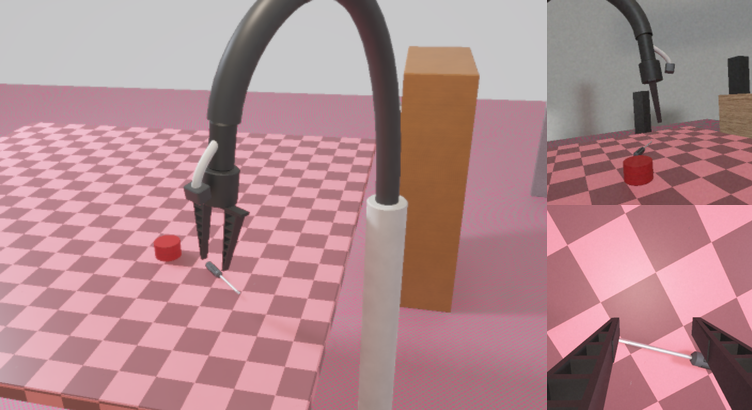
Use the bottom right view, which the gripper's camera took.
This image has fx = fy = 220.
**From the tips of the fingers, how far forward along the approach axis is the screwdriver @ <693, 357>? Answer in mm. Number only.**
55

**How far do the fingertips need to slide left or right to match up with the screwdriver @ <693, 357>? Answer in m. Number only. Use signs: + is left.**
-0.041

